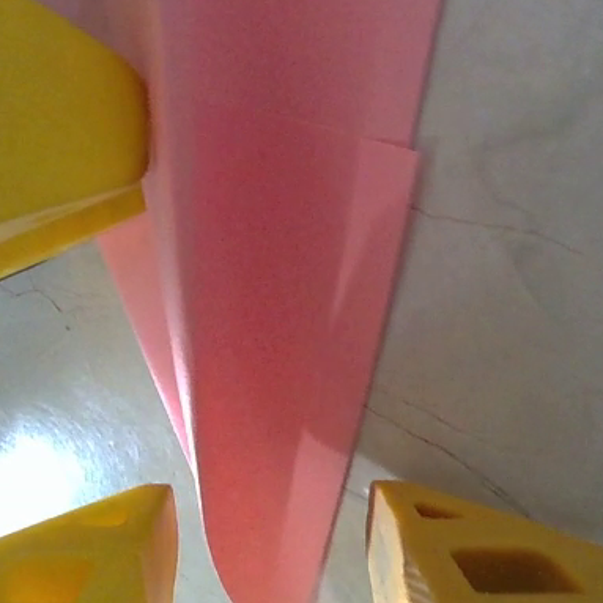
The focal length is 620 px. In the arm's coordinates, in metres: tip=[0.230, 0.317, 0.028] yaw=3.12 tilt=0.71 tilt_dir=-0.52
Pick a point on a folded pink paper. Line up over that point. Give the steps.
Folded pink paper: at (284, 298)
Spot straight below the gripper: (330, 476)
Error right in the image ≈ -0.007 m
Error up in the image ≈ 0.031 m
Image right, in the arm's axes = (cos(yaw), sin(yaw)) = (cos(3.12), sin(3.12)) = (-1.000, 0.022)
Image up, in the arm's axes = (-sin(yaw), cos(yaw)) = (-0.022, -1.000)
Move = error right × image right + error up × image up = -0.007 × (-1.000, 0.022) + 0.031 × (-0.022, -1.000) = (0.006, -0.031) m
Target = tip + move = (0.230, 0.317) + (0.006, -0.031) = (0.236, 0.286) m
Length of the move = √(0.006² + (-0.031)²) = 0.032 m
Already lined up (within 0.02 m)? 0.032 ≥ 0.02, so no
